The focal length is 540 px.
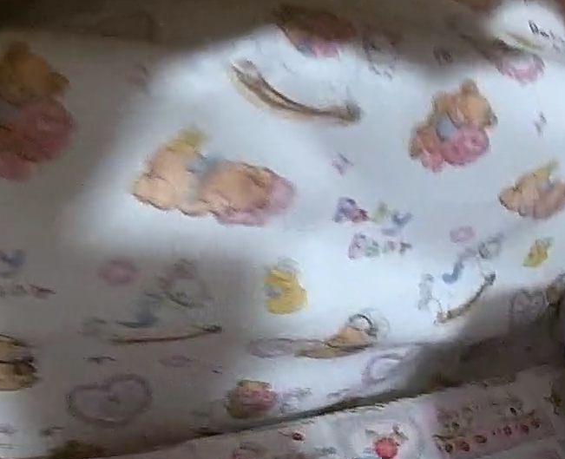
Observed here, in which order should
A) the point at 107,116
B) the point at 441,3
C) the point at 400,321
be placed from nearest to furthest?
the point at 107,116 < the point at 400,321 < the point at 441,3

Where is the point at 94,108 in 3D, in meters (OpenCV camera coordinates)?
(-0.047, -0.032, 0.126)

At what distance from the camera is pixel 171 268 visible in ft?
0.523

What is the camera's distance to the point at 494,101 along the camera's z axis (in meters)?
0.161

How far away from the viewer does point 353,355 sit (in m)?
0.214

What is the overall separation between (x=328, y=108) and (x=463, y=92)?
1.77 inches

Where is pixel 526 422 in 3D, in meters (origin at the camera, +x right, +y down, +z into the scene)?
(0.120, 0.092, 0.230)

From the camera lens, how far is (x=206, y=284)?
16.7 centimetres

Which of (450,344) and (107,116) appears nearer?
(107,116)

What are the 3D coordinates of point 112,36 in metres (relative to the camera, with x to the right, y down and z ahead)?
(-0.043, -0.050, 0.124)

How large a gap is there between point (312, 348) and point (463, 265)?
7.0 centimetres

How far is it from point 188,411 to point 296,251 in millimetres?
86

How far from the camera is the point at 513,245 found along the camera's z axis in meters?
0.210

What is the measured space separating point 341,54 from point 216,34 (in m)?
0.035

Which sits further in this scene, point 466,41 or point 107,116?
point 466,41

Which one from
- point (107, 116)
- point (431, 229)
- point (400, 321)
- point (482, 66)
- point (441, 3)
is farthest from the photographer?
point (441, 3)

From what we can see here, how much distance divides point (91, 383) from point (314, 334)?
0.284 feet

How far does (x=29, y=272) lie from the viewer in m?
0.142

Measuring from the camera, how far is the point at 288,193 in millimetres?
161

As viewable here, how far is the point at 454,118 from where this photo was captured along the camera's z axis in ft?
0.528

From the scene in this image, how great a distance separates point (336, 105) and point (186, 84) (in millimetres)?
43

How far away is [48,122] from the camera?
123mm

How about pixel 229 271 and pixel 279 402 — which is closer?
pixel 229 271
